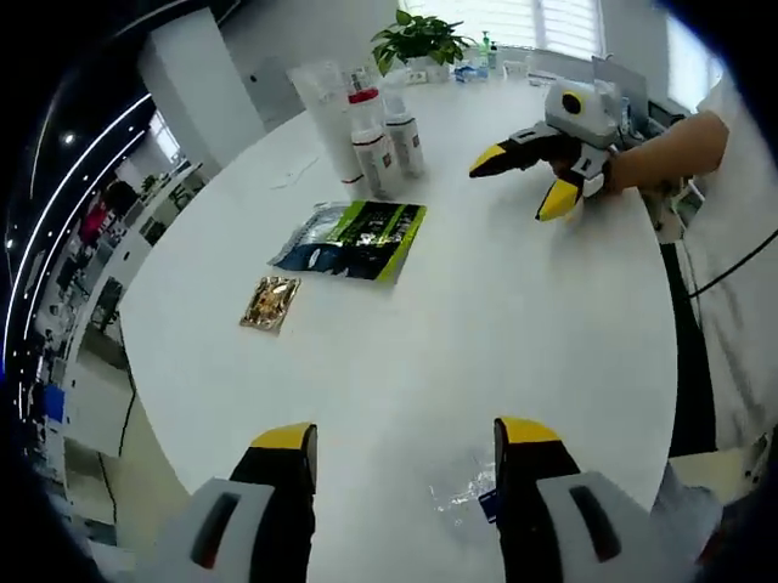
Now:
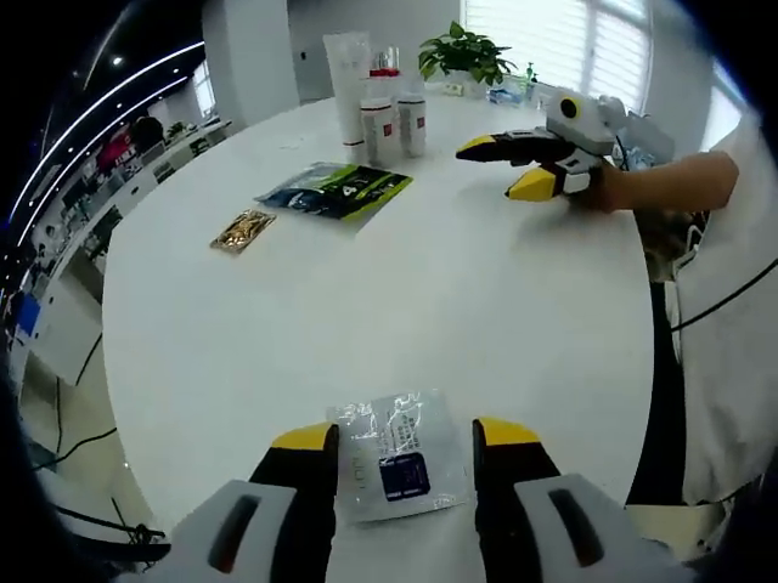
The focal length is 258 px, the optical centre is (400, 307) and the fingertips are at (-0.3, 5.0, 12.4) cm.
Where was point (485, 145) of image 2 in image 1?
[496, 157]
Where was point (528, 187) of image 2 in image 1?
[556, 206]
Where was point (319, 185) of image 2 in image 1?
[333, 235]
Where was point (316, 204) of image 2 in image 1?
[340, 262]
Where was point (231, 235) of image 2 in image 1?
[260, 310]
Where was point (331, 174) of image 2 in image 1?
[340, 218]
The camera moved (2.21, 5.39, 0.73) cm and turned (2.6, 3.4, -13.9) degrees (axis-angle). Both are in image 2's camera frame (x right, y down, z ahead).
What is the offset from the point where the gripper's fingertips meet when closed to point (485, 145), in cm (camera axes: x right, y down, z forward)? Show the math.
Match in image 1: (496, 157)
Lens distortion: too large to triangulate
Estimated depth ~ 20.5 cm
Right of the camera ~ 8.3 cm
Down from the camera ~ -15.9 cm
Offset = (right, down, depth) - fingertips = (8.3, -15.9, 20.5) - (-0.3, 5.0, 12.4) = (8.6, -20.9, 8.1) cm
Between the fingers? no
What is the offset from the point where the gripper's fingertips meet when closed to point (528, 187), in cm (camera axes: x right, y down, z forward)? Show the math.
Match in image 1: (556, 206)
Lens distortion: too large to triangulate
Estimated depth ~ 17.0 cm
Right of the camera ~ 10.1 cm
Down from the camera ~ -9.5 cm
Offset = (right, down, depth) - fingertips = (10.1, -9.5, 17.0) - (-0.3, 5.0, 12.4) = (10.4, -14.5, 4.6) cm
Between the fingers? no
